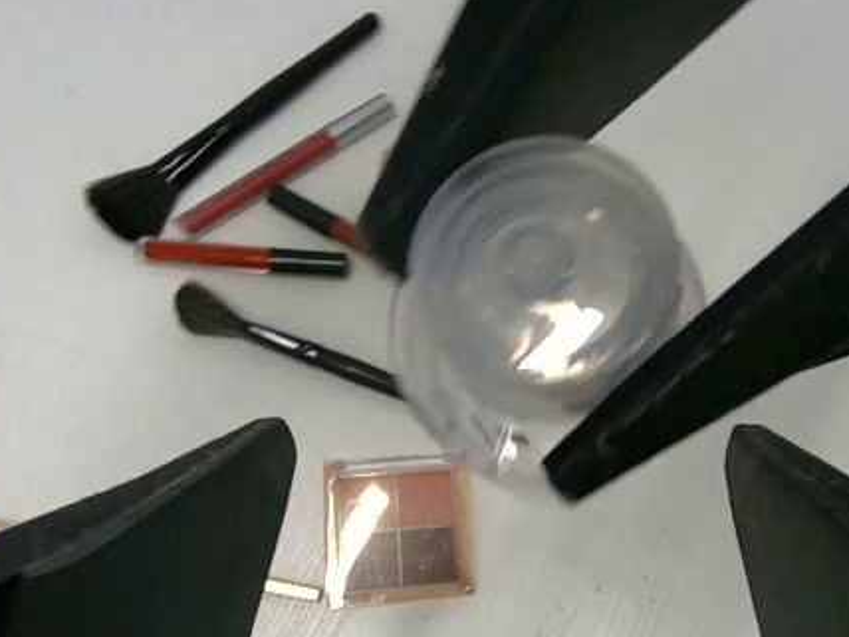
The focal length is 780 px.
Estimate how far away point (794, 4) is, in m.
0.499
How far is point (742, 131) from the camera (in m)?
0.464
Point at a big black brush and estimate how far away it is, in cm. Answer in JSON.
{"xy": [133, 203], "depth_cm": 38.6}
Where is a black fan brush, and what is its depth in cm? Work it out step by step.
Location: (199, 308)
Edge pixels: (174, 298), (378, 392)
Apparent size = √((378 - 174)² + (392 - 298)²) = 225 px
Real size ≈ 10.7 cm
Distance from the camera = focal length × real size / apparent size = 780 × 10.7 / 225 = 37.1 cm
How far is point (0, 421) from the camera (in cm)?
35.7
